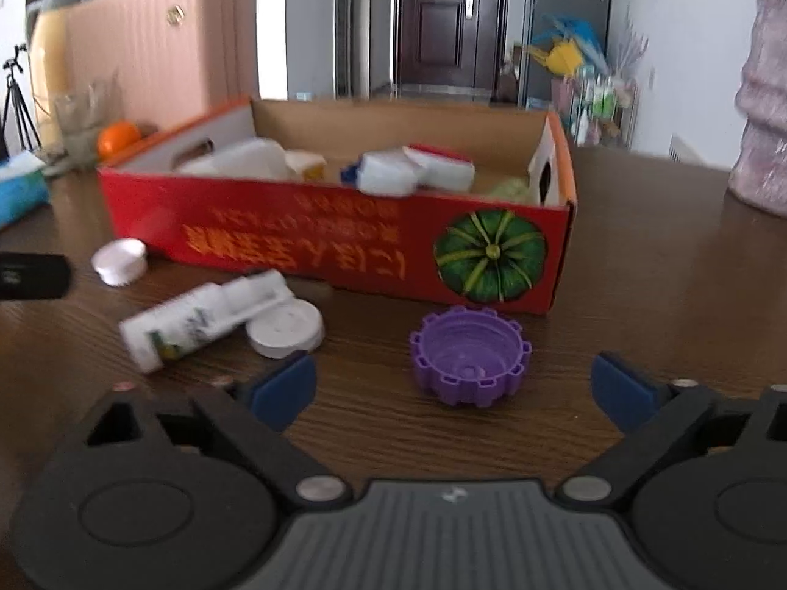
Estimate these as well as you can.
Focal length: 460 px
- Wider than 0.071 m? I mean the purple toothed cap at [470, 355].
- no
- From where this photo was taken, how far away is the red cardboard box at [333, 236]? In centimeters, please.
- I'd estimate 24.6 cm.
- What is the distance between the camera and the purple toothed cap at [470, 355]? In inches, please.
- The camera is 7.9 in from the purple toothed cap at [470, 355].
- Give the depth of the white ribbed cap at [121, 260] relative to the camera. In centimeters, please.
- 25.3 cm or so.
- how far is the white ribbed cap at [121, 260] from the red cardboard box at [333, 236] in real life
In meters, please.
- Estimated: 0.166 m.
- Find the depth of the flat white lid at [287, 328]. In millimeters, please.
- It's 222 mm away.
